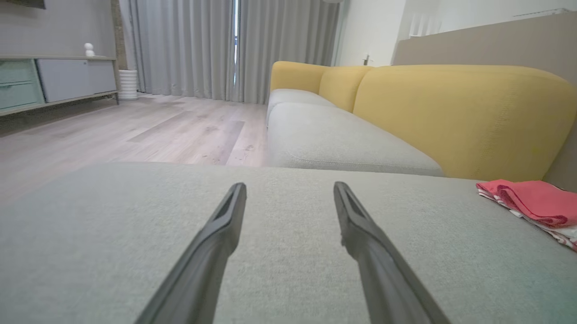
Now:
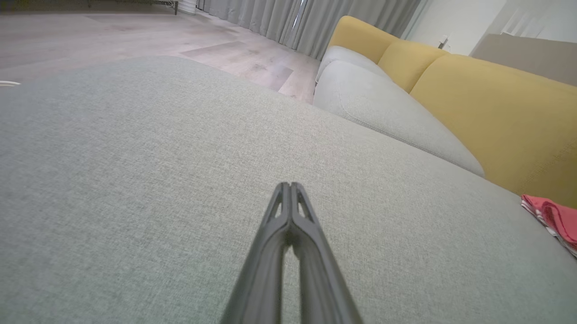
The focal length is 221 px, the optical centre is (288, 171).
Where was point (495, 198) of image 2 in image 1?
[451, 200]
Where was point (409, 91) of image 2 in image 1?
[351, 110]
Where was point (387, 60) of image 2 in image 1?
[325, 87]
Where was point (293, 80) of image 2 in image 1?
[246, 131]
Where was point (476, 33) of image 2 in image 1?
[389, 44]
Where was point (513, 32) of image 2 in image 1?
[419, 33]
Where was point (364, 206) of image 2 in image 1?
[303, 285]
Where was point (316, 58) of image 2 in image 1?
[264, 103]
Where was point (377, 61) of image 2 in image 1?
[317, 91]
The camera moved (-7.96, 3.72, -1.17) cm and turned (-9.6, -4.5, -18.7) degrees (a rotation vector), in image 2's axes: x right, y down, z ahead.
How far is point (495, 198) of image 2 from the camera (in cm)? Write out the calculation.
Same point in image 1: (451, 200)
Lens distortion: too large to triangulate
Depth ≈ 38.9 cm
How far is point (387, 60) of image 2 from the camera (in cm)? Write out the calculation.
Same point in image 1: (325, 87)
Lens distortion: small
Without the rotation = (325, 87) rotated by (9.6, 4.5, 18.7) degrees = (381, 61)
Shift in x = 381 - 387 = -6 px, too small to triangulate
Depth ≈ 219.6 cm
